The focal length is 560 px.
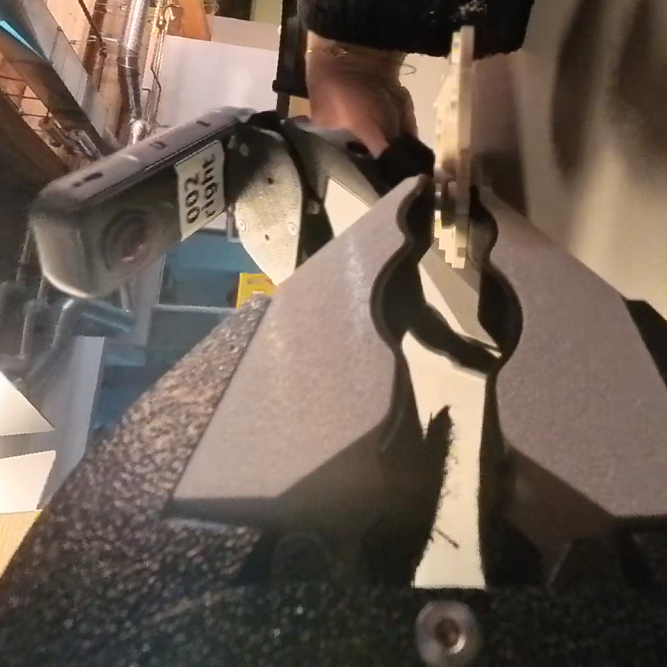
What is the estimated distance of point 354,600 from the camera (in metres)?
0.057

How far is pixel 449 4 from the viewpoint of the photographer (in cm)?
21.0

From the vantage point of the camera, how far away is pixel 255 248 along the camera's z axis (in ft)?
0.918

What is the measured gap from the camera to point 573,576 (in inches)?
2.27

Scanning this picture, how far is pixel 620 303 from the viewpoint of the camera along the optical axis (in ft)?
0.284

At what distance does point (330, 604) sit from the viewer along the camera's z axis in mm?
57

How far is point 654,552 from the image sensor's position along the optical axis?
0.191 feet
